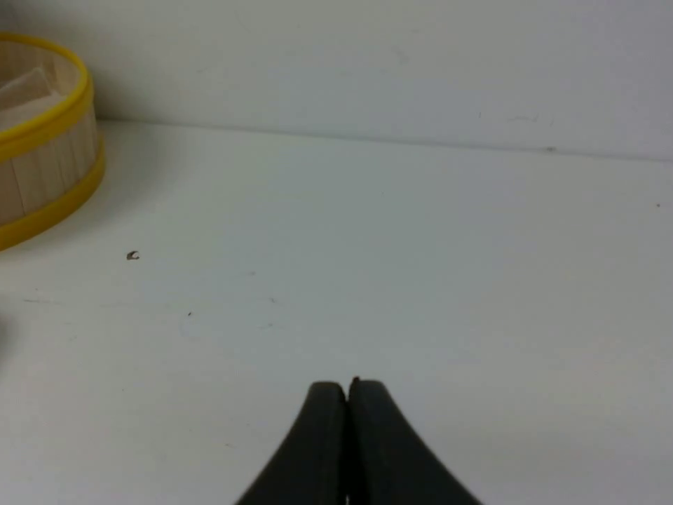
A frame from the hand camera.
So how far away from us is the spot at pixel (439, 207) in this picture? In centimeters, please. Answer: About 45.4 centimeters
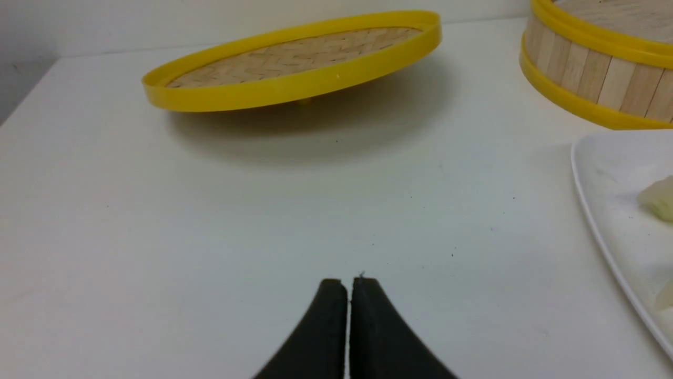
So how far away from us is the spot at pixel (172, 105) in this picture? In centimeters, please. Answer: About 33.7 centimeters
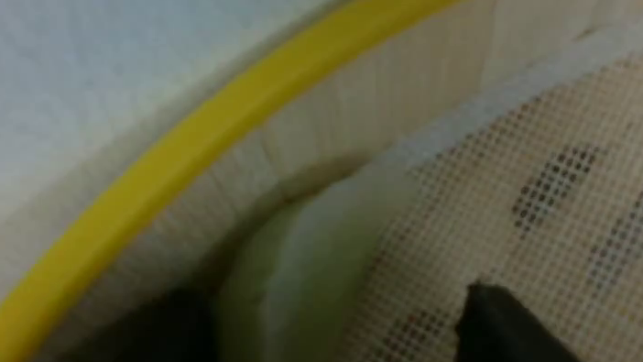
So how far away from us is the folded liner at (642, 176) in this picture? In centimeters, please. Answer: About 12.5 centimeters
